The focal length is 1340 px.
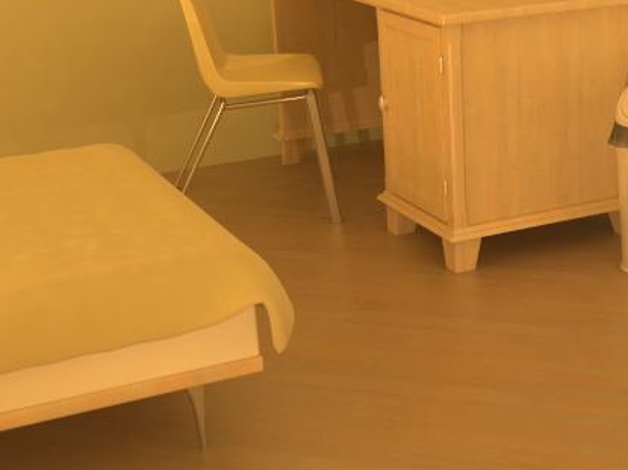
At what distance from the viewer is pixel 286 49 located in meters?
4.75

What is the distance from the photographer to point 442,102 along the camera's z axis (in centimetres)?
359

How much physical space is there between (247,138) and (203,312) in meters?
2.42

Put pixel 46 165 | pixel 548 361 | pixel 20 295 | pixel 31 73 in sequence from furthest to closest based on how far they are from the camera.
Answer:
pixel 31 73
pixel 46 165
pixel 548 361
pixel 20 295

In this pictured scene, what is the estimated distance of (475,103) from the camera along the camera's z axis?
361 cm

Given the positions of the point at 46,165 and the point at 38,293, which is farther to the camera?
the point at 46,165

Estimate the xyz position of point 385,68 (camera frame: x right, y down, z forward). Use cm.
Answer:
(21, -48, 389)

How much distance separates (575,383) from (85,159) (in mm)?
1342

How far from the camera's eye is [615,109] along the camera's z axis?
3.78 meters

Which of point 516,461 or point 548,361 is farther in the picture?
point 548,361

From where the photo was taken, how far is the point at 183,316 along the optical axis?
2.59 metres

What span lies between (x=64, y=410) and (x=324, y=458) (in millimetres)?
519

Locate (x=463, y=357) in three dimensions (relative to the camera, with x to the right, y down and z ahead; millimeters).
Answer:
(353, 290, 3156)

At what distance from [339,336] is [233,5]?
1.85 metres

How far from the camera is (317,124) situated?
411 cm

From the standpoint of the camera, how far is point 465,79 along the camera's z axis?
11.7 feet

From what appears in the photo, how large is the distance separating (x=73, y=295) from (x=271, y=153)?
8.28 feet

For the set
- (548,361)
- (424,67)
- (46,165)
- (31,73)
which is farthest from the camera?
(31,73)

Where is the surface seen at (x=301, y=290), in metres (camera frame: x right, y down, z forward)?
(-0.03, 0.15, 3.66)

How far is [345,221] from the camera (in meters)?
4.22

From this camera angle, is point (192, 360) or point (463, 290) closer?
point (192, 360)

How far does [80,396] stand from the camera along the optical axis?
8.58 ft

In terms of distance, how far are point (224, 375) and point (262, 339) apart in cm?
64
